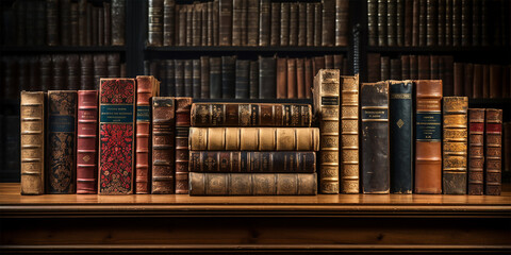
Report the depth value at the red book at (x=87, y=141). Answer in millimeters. Its depth is about 1179 millimeters.
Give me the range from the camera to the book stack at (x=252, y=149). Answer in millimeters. Around 1143 millimeters.
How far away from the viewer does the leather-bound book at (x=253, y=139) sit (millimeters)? Maybe 1141 millimeters.
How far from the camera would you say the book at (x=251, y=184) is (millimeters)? Approximately 1143 millimeters.
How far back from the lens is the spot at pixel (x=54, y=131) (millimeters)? 1187 millimeters from the camera.
